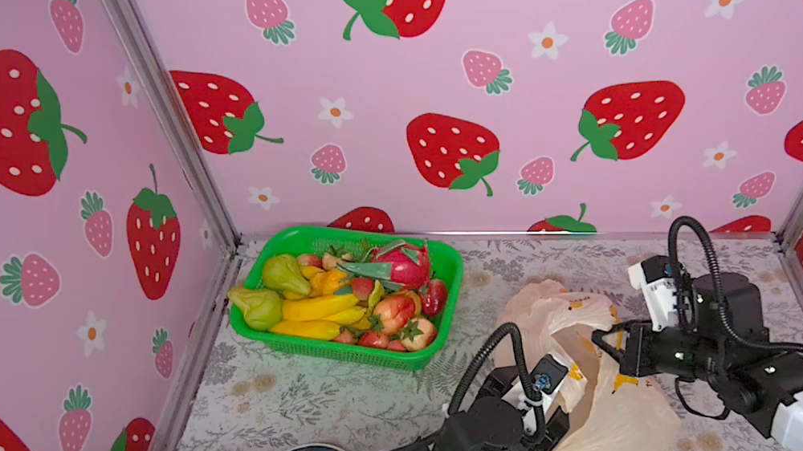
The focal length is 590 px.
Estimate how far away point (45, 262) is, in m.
0.744
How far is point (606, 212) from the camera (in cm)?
123.9
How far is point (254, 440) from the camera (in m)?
0.951
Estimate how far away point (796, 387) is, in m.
0.566
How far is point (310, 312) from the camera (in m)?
1.012
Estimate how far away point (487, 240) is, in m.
1.238
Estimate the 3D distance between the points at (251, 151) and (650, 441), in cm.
87.5
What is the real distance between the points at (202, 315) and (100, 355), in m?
0.321
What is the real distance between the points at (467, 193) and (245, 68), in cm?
45.7
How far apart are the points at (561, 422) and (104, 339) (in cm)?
67.7
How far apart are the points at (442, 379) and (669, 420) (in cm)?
38.5
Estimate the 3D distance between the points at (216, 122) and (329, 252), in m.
0.307
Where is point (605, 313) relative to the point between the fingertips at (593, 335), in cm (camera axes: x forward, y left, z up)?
-3.8, -0.7, 3.2
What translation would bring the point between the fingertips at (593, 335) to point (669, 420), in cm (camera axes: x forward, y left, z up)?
2.9, -11.3, -12.2
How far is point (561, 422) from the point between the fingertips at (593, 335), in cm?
16.9
